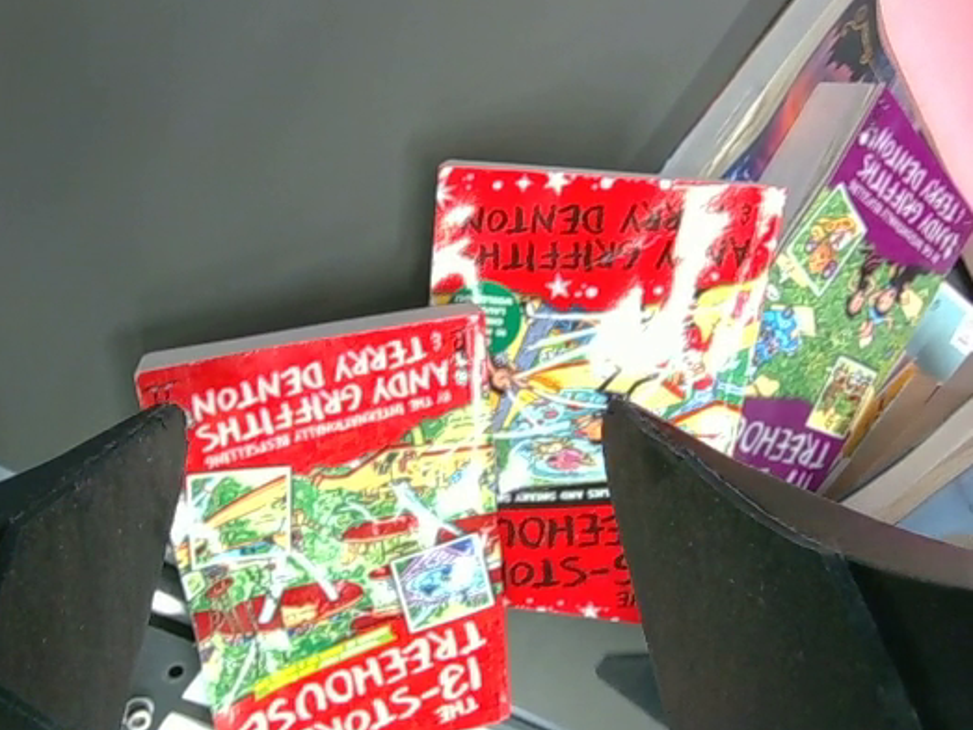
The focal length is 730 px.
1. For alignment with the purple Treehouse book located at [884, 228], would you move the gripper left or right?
Right
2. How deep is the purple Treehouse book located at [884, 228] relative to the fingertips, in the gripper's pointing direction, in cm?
Roughly 16.7 cm
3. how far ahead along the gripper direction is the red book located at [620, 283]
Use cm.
Roughly 11.0 cm
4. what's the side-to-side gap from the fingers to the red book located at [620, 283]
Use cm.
Right by 8.7 cm
